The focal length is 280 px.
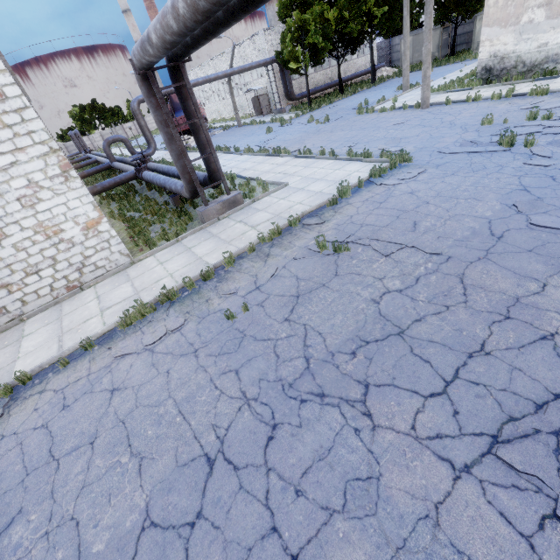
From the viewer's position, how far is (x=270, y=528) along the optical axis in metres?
3.00

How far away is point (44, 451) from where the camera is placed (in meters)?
4.50

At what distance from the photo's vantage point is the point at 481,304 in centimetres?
459

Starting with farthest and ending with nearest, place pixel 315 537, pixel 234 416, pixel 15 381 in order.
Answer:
pixel 15 381, pixel 234 416, pixel 315 537

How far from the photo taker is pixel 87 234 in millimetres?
8758

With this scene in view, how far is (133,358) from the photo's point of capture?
5715 millimetres

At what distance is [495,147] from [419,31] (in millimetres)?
41765

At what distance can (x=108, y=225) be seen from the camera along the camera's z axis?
902cm

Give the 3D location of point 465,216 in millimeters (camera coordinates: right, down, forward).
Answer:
(4441, -1515, 6688)

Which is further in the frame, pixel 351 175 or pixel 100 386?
pixel 351 175

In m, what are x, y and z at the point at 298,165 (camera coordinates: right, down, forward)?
(0.93, -5.62, 13.79)

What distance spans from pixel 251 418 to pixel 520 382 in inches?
139

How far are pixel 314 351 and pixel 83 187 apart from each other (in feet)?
27.3

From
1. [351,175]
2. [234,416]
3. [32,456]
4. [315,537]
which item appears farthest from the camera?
[351,175]

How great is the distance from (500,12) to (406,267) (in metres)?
19.5

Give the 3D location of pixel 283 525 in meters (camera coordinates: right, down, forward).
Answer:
(0.04, 2.63, 3.00)

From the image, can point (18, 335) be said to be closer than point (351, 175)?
Yes

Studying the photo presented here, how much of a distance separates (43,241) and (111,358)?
4.95 meters

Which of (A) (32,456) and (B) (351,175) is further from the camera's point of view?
(B) (351,175)

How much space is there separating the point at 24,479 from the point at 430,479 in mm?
5644

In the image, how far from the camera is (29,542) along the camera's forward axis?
3.49m

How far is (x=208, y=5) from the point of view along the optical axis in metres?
4.35

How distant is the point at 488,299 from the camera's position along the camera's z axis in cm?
462
